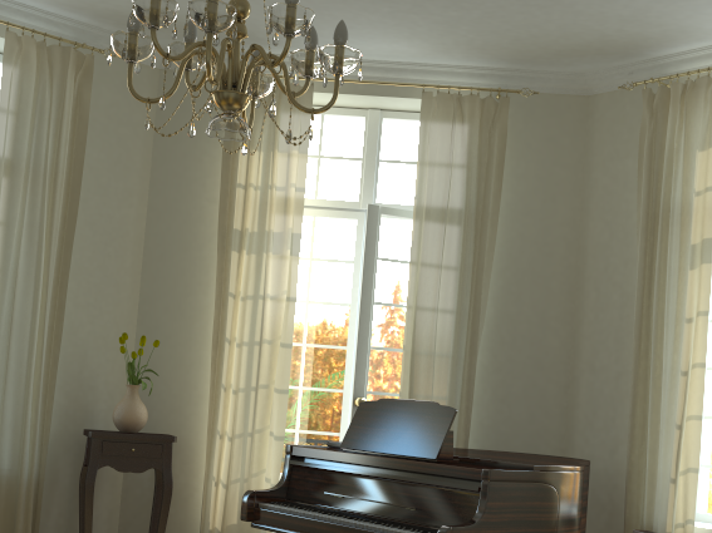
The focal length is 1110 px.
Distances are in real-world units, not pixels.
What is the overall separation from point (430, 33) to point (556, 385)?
2.30m

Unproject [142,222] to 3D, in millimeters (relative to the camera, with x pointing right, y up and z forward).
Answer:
(-1380, 279, 7343)

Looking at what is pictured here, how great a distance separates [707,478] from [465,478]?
2.28 m

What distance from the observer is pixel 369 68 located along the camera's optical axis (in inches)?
287

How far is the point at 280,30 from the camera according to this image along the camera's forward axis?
3131 millimetres

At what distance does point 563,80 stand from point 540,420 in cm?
217

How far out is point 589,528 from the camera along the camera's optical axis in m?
6.66

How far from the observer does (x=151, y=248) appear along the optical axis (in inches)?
289

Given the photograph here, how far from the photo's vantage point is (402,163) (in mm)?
7571

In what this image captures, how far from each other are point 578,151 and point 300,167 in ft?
5.82

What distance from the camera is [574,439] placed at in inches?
270

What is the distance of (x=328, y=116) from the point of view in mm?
7665

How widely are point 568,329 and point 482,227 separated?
0.85 meters

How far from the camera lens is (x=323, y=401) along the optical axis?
741cm

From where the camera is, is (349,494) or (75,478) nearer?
(349,494)

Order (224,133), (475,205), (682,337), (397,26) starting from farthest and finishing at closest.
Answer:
1. (475,205)
2. (397,26)
3. (682,337)
4. (224,133)

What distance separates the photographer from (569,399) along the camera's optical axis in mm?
6938

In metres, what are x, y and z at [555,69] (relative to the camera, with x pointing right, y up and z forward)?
(1.26, 1.24, 7.08)

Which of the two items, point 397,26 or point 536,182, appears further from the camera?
point 536,182

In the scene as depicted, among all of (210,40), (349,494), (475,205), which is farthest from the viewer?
(475,205)

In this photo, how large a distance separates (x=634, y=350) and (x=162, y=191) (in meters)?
3.19

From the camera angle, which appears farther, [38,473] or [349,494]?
[38,473]

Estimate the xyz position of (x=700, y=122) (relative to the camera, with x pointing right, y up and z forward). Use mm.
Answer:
(1949, 817, 6296)
